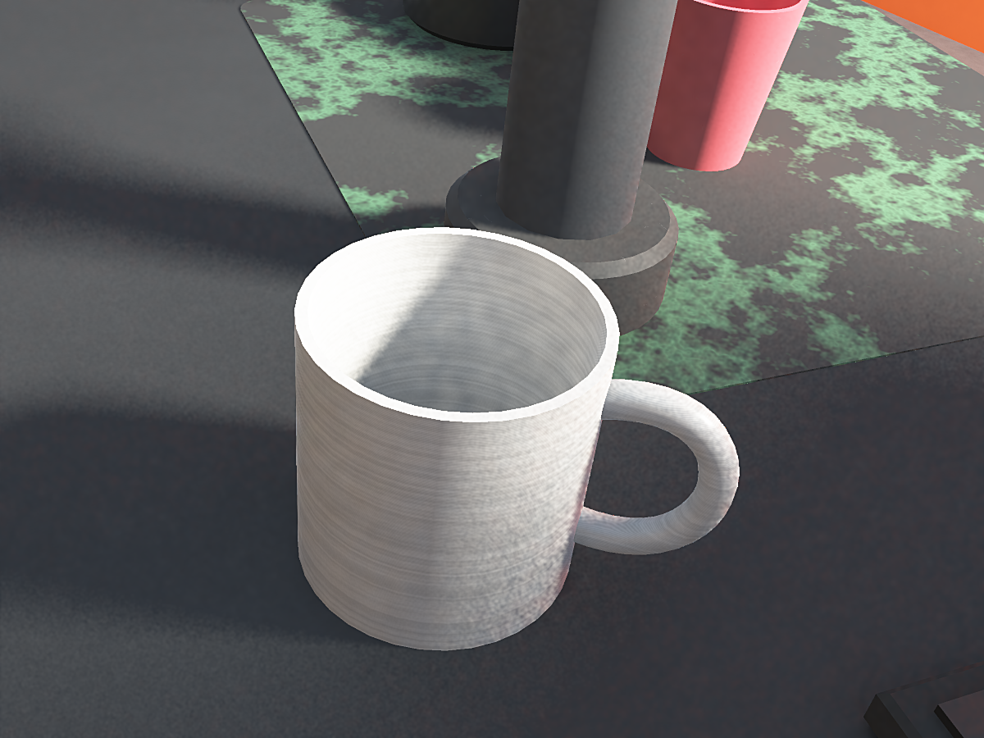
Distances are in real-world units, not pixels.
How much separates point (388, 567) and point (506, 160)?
16.8 centimetres

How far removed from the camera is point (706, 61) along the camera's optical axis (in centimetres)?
46.3

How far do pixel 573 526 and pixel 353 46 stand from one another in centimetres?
36.9

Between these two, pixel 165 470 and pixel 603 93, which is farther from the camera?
pixel 603 93

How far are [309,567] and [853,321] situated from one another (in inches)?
9.40

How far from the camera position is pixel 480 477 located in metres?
0.242

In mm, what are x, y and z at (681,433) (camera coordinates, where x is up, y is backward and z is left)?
(-15, -260, -46)

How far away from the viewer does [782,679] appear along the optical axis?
28.5cm

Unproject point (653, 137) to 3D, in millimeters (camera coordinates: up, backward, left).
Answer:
(108, -505, -75)

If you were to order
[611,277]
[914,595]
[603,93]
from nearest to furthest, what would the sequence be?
[914,595] → [603,93] → [611,277]

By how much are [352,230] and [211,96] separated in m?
0.132

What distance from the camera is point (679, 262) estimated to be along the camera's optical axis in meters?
0.437

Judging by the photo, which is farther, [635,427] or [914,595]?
[635,427]

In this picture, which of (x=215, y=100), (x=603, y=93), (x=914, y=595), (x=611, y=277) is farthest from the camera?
(x=215, y=100)

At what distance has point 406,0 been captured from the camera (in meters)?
0.599

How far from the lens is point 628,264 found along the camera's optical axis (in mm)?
370

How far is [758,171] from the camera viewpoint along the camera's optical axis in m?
0.507

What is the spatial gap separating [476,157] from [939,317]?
0.208m

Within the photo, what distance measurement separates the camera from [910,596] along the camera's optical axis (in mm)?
312

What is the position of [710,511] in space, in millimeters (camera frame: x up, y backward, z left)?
(-36, -273, -55)

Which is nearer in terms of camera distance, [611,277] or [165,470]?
[165,470]

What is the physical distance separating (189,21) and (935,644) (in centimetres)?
47.4

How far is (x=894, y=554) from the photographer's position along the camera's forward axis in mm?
324
